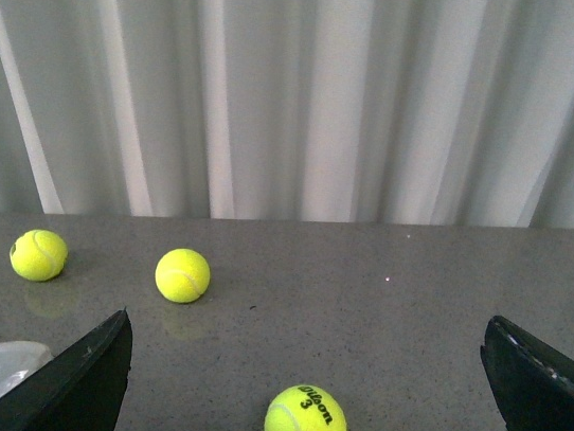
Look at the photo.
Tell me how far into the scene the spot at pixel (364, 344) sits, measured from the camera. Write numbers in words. forty-eight centimetres
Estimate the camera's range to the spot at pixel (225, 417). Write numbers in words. thirty-nine centimetres
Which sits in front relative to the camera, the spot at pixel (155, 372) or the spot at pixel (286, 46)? the spot at pixel (155, 372)
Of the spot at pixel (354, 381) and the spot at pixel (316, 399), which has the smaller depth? the spot at pixel (316, 399)
